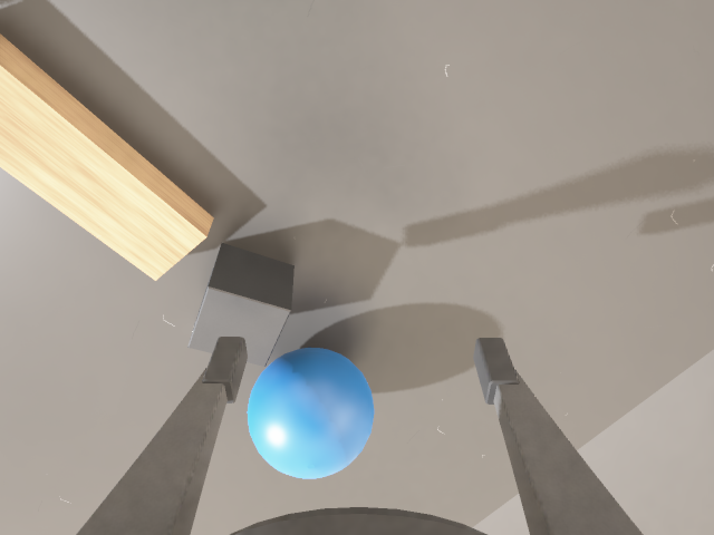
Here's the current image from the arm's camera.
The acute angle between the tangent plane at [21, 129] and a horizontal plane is 0°.
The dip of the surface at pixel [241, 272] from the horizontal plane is 90°.
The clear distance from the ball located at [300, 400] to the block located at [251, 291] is 8 mm.
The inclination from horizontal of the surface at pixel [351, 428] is 48°.
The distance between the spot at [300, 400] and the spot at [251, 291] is 49 mm.
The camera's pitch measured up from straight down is 34°.
